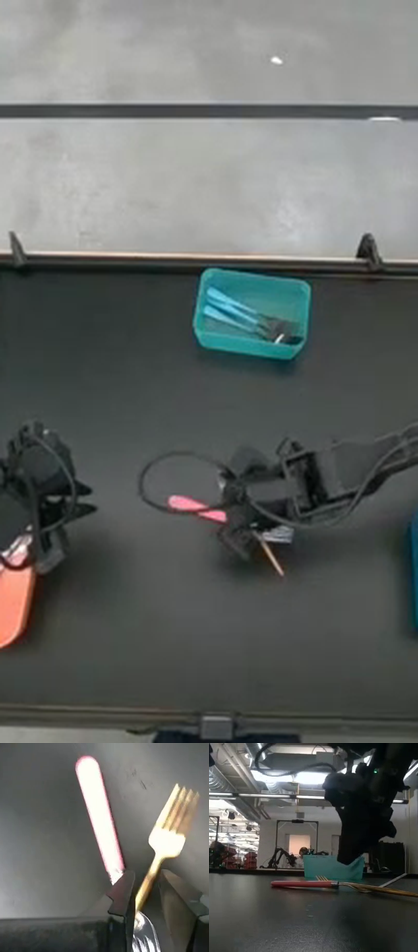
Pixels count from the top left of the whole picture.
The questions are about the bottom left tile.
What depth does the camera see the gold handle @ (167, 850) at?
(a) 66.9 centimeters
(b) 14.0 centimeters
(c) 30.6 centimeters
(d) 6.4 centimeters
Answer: (b) 14.0 centimeters
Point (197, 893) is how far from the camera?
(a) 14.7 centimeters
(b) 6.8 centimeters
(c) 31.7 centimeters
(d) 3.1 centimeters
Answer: (b) 6.8 centimeters
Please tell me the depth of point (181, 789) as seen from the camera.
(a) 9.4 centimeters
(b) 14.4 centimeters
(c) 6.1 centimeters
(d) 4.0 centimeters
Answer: (b) 14.4 centimeters
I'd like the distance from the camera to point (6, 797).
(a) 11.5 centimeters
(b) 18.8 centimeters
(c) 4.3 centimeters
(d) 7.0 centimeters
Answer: (b) 18.8 centimeters
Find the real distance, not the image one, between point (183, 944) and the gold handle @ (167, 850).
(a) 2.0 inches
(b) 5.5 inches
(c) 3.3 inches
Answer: (c) 3.3 inches
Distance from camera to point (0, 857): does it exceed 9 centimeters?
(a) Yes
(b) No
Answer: (a) Yes
